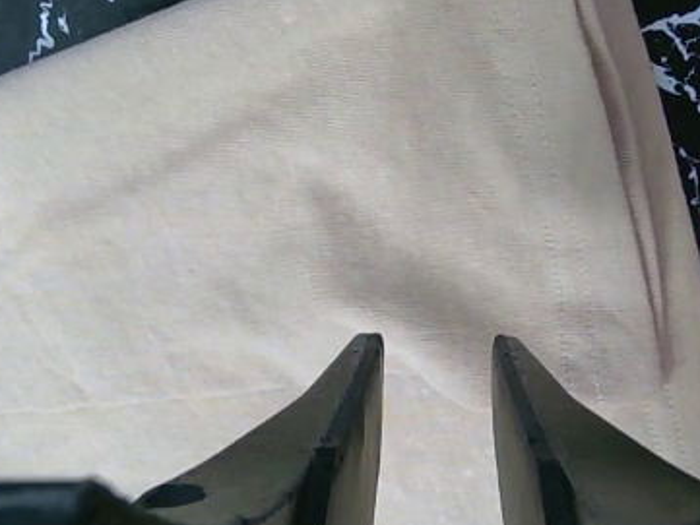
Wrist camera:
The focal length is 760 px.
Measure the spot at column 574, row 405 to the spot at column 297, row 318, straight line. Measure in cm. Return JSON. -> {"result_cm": 12.8}
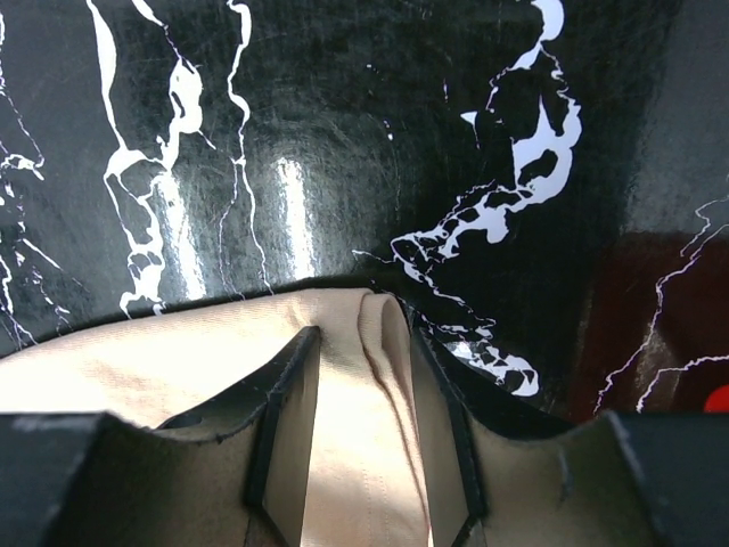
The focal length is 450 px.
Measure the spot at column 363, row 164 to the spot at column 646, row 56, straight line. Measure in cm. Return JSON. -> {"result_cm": 7.5}
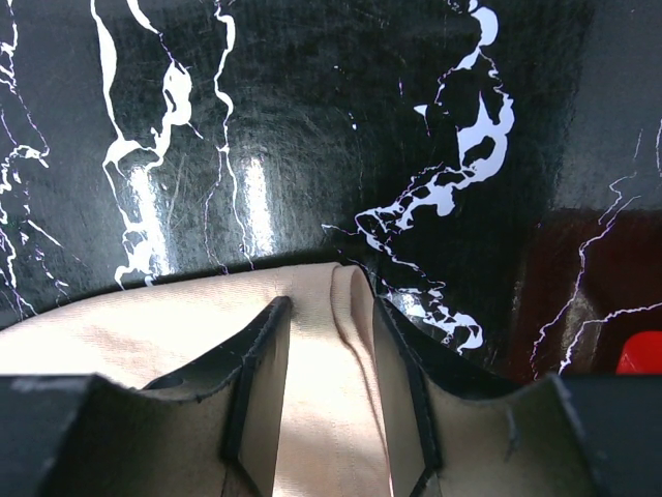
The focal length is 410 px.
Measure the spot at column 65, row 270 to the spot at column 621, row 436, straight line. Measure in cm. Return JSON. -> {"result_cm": 21.7}
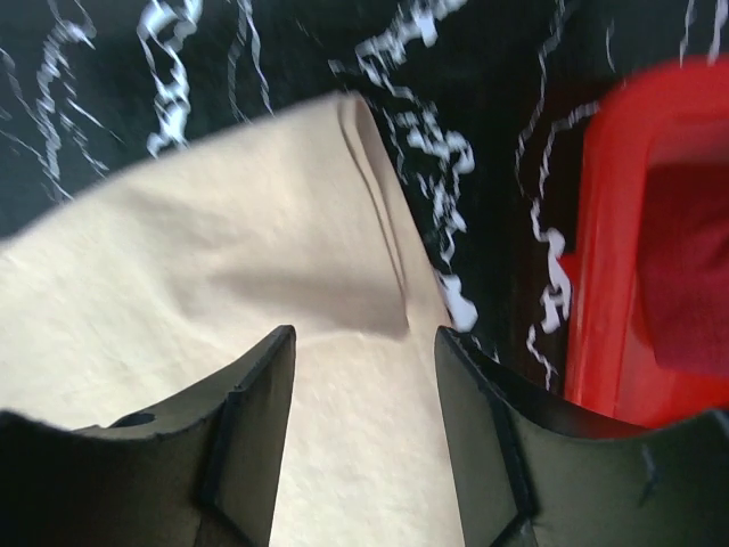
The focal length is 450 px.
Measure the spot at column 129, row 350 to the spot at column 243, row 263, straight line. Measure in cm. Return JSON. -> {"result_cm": 10.4}
